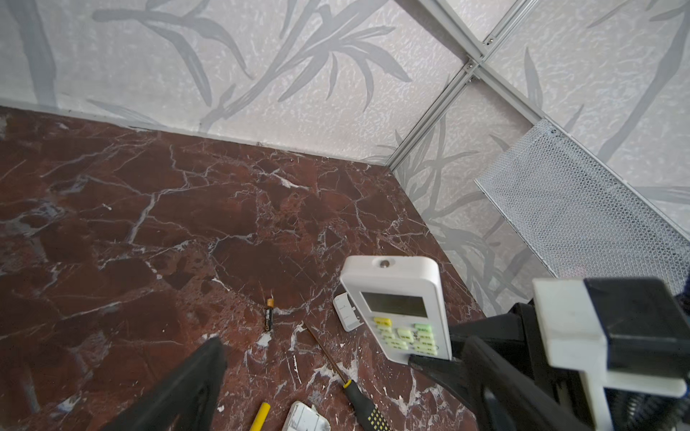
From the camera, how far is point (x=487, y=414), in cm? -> About 8 centimeters
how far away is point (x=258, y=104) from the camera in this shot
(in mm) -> About 512 millimeters
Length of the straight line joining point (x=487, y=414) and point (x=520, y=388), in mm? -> About 22 millimeters
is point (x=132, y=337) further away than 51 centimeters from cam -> No
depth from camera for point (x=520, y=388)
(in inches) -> About 3 inches
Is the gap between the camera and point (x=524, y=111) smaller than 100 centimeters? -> Yes
